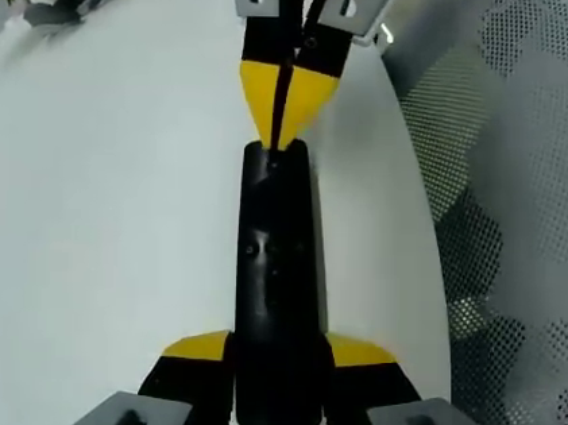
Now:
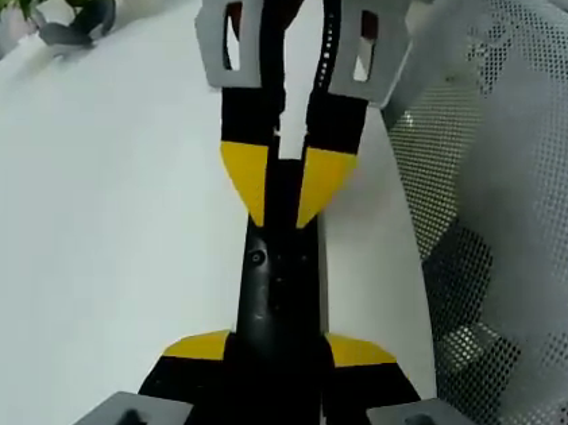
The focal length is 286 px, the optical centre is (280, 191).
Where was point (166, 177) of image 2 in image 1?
[167, 157]
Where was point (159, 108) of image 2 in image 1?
[155, 82]
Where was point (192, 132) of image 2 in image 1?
[191, 107]
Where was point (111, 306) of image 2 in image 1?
[119, 302]
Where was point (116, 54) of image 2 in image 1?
[106, 28]
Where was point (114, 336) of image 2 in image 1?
[125, 333]
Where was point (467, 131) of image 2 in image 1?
[481, 105]
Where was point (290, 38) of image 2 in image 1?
hidden
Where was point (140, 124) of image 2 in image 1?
[136, 101]
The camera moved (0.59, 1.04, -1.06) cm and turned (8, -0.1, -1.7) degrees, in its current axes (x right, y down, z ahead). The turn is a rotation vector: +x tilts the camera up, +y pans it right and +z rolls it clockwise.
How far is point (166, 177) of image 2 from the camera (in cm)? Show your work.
In image 1: (167, 157)
Lens distortion: too large to triangulate
Depth ≈ 19.1 cm
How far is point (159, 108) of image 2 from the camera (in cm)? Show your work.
In image 1: (155, 82)
Lens distortion: too large to triangulate
Depth ≈ 24.4 cm
